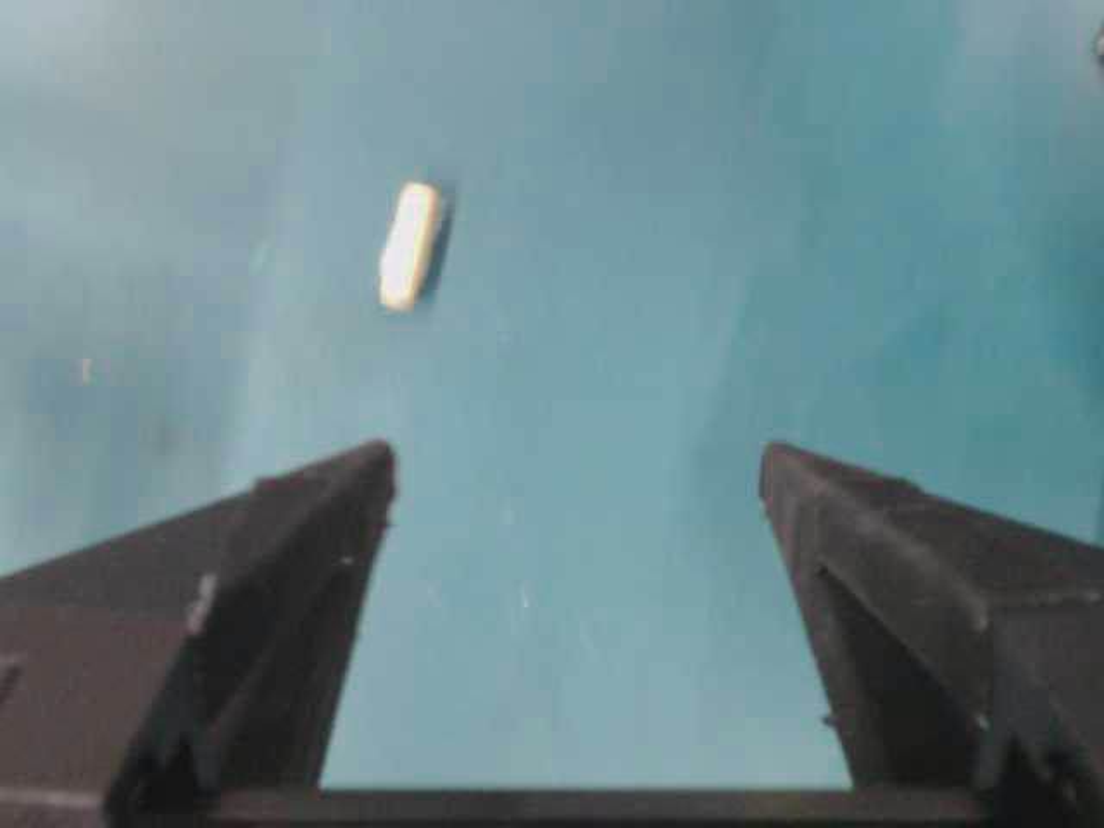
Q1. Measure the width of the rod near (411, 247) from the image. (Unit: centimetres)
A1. ~1.1 cm

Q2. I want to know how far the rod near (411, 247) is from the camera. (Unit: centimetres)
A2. ~25.1 cm

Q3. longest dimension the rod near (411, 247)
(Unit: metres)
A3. ~0.029 m

